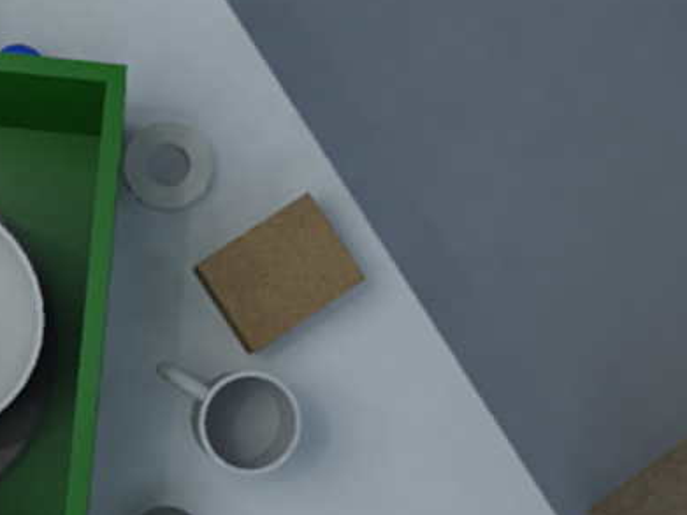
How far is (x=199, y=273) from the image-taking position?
83.9cm

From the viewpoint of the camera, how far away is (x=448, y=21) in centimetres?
165.3

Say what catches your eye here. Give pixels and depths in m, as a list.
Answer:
- box [278, 273]: 0.833 m
- mug [241, 417]: 0.861 m

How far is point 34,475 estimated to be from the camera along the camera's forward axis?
0.83 metres

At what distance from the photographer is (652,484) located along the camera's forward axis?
156.1cm

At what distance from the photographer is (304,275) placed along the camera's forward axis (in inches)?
32.91

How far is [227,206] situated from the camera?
34.57 inches
